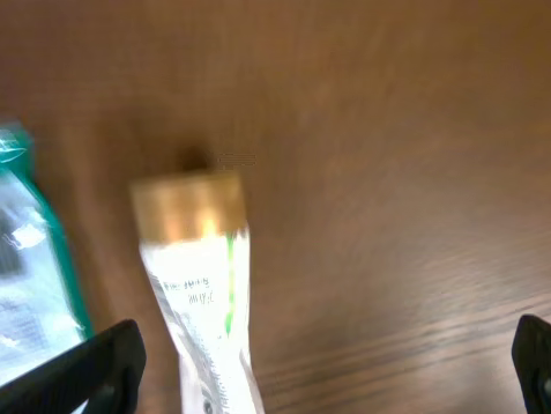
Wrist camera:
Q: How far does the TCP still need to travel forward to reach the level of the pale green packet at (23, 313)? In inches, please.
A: The pale green packet at (23, 313) is 2.4 inches ahead.
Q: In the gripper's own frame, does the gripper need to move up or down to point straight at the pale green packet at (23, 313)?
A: In the gripper's frame, pointing straight at the pale green packet at (23, 313) requires the gripper to move down.
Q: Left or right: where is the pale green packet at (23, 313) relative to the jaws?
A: Left.
